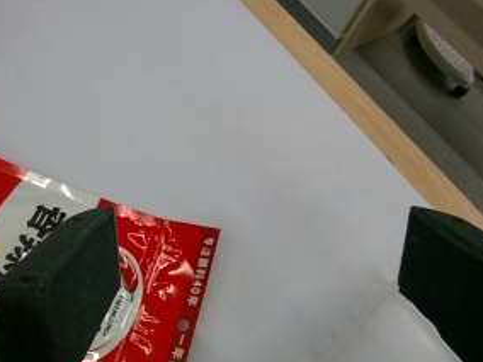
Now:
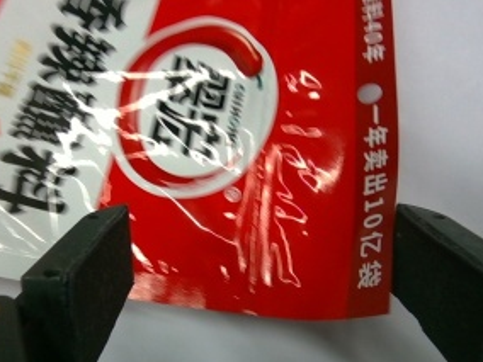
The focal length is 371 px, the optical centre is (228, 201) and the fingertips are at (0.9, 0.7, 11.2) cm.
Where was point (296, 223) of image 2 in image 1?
out of view
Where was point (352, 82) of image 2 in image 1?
[177, 316]
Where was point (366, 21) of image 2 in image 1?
[195, 279]
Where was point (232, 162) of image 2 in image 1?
[103, 346]
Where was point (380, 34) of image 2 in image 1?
[198, 290]
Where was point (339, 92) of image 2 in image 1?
[169, 320]
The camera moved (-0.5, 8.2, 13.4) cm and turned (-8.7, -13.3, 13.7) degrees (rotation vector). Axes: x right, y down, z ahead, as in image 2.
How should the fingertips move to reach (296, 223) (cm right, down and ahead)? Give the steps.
Match in image 1: out of view, so can't triangulate
Depth by eye ≈ 11.9 cm
Right of the camera = (x - centre x) × depth / focal length = (296 - 228) × 11.9 / 371 = 2.2 cm
Down from the camera = (y - centre y) × depth / focal length = (223 - 201) × 11.9 / 371 = 0.7 cm
From the fingertips = (right, down, depth) - fingertips = (2.2, 0.7, 11.9) - (0.9, 0.7, 11.2) = (1.3, 0.0, 0.7) cm
Between the fingers? maybe
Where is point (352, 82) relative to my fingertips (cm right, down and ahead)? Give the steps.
Match in image 1: (177, 316)
Lens distortion: small
Without the rotation = (177, 316) rotated by (8.7, 13.3, -13.7) degrees = (284, 255)
Disparity in y = 255 - 82 = 173 px
Pixels from centre = 255 - 201 = 54 px
Depth = (focal length × move down - pixels from centre × move ahead) / disparity = (371 × 8.2 - 54 × 13.4) / 173 = (3042.2 - 723.6) / 173 = 2318.6 / 173 = 13.4 cm
Right of the camera = (x - centre x) × depth / focal length = (352 - 228) × 13.4 / 371 = 4.5 cm
Down from the camera = (y - centre y) × depth / focal length = (82 - 201) × 13.4 / 371 = -4.3 cm
From the fingertips = (right, down, depth) - fingertips = (4.5, -4.3, 13.4) - (0.9, 0.7, 11.2) = (3.6, -5.0, 2.2) cm
Between the fingers? no
